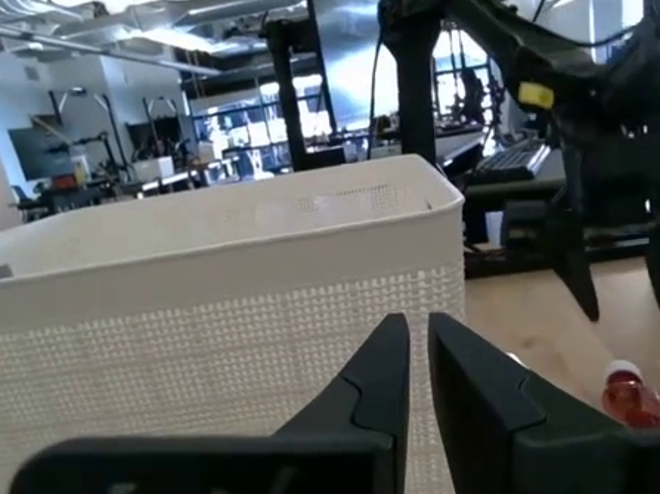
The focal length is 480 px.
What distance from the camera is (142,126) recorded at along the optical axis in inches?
202.79

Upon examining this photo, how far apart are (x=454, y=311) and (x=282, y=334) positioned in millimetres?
77

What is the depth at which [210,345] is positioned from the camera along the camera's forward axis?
0.219 meters

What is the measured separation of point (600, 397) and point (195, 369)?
342 millimetres

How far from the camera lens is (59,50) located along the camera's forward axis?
5.117 meters

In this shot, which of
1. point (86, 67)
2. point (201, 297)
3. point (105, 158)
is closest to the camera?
point (201, 297)

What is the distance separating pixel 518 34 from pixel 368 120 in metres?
0.833

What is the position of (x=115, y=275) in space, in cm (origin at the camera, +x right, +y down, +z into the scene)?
(-9.0, 1.2, 20.9)

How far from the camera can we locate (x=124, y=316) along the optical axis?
21.5 centimetres

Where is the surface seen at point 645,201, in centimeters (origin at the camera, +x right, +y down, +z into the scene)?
(25.8, -3.7, 36.7)

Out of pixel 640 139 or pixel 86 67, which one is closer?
pixel 640 139

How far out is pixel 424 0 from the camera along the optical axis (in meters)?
0.548

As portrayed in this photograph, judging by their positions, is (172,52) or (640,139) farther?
(172,52)

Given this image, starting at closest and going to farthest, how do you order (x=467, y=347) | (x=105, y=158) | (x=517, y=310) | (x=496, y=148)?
(x=467, y=347) → (x=517, y=310) → (x=496, y=148) → (x=105, y=158)

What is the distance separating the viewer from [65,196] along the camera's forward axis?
11.853 ft

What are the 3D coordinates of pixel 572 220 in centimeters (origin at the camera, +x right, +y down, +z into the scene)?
(19.8, -2.2, 37.4)

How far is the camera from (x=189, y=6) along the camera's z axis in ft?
16.167

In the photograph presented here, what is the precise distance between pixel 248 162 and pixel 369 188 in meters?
4.753

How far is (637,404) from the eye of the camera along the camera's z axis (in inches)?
13.00

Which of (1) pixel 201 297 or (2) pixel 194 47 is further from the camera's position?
(2) pixel 194 47

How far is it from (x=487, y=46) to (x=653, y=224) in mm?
245

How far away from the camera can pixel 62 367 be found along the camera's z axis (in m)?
0.226

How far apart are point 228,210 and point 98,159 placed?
12.618 ft
